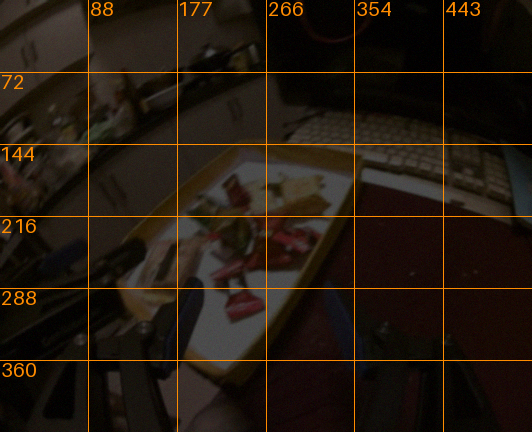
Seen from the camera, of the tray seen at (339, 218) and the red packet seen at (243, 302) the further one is the tray.
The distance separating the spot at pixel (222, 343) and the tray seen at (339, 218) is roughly 6.8 in.
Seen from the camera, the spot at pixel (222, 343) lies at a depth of 7.5 in.
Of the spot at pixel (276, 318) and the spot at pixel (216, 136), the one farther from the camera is the spot at pixel (216, 136).
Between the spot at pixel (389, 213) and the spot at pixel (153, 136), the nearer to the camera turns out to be the spot at pixel (389, 213).
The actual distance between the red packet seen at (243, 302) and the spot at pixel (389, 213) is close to 8.2 in.
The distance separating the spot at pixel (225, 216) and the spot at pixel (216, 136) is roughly 40.7 in.
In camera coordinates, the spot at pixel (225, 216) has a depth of 9.8 in.
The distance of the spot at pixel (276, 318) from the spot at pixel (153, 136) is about 39.3 in.
